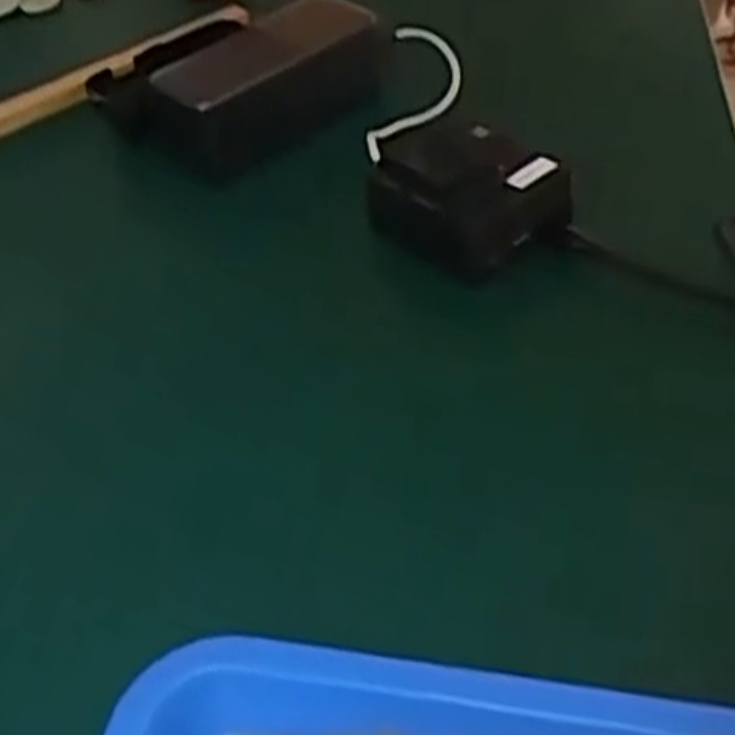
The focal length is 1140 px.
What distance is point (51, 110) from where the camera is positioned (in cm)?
65.9

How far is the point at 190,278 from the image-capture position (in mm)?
641

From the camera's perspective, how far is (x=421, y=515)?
2.170 ft

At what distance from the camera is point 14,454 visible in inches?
27.51

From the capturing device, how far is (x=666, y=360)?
540 mm

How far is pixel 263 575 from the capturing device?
2.314 feet

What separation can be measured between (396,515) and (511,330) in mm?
165

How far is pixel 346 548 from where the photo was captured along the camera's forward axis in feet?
2.267

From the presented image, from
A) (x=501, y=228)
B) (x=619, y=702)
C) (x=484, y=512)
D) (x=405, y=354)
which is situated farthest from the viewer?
(x=484, y=512)

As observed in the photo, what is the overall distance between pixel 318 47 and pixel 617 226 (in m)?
0.778

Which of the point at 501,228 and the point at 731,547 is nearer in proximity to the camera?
the point at 501,228

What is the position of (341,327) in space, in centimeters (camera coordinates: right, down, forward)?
(-1.4, -2.1, 59.7)

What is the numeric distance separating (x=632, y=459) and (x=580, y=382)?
0.061 m

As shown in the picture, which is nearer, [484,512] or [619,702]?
[619,702]

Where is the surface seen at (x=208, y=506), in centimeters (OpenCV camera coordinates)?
(-9.8, 8.5, 69.5)

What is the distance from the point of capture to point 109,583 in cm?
71.7

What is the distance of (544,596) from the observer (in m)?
0.671

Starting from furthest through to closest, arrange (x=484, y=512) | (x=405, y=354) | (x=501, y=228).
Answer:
(x=484, y=512), (x=405, y=354), (x=501, y=228)

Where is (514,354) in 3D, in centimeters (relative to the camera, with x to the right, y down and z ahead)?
(7.2, -0.7, 56.4)

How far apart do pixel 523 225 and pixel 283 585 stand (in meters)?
0.291

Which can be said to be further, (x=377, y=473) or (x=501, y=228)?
(x=377, y=473)

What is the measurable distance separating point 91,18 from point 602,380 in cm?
46.9

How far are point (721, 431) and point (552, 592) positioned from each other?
0.157 metres
